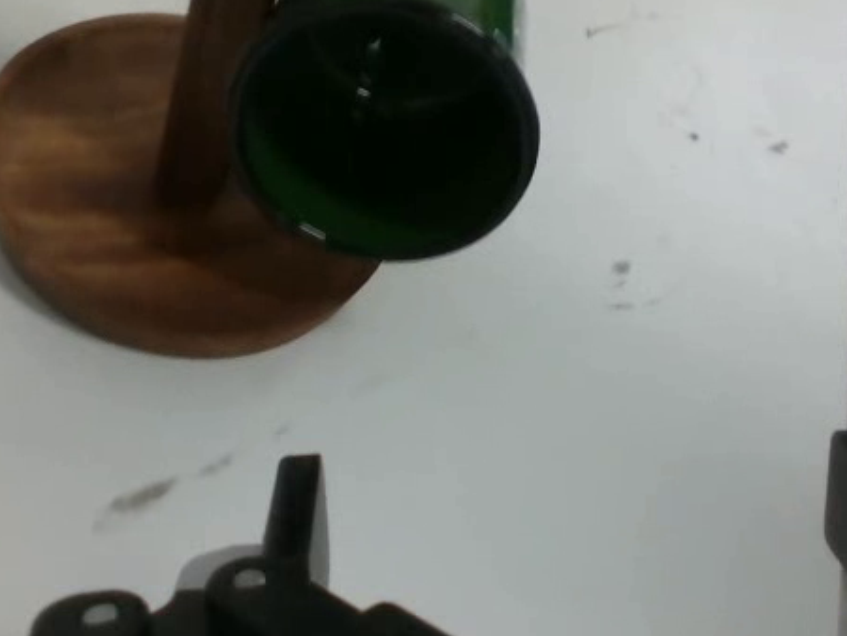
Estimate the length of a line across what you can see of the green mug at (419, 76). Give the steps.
Actual size: about 7.8 cm
Opposite edges: (238, 76), (522, 76)
Size in pixels = 522 - 238 = 284 px
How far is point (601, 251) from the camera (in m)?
0.467
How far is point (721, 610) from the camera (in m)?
0.397
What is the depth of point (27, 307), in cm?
36.9
